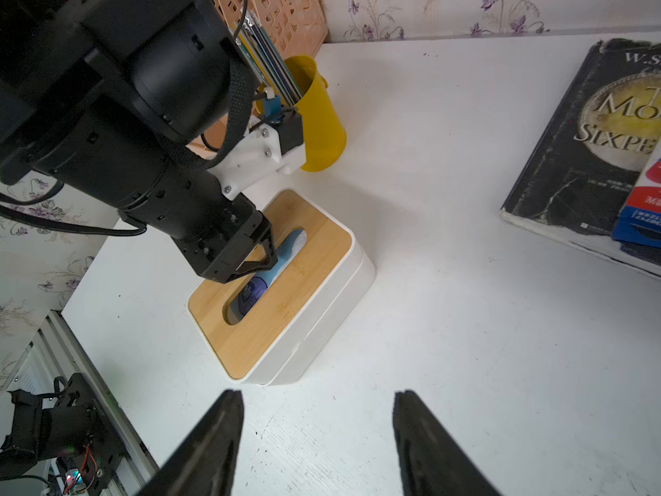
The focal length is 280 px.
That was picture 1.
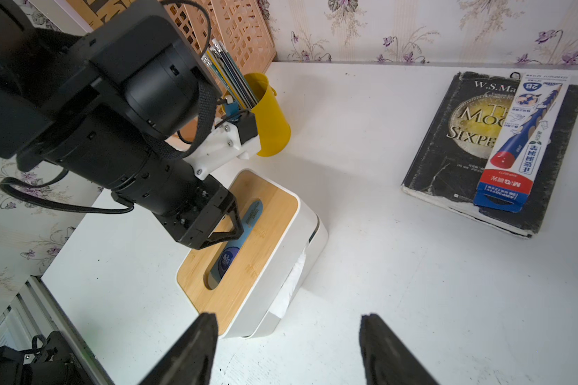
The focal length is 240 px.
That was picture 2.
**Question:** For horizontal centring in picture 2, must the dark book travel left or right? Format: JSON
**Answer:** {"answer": "left"}

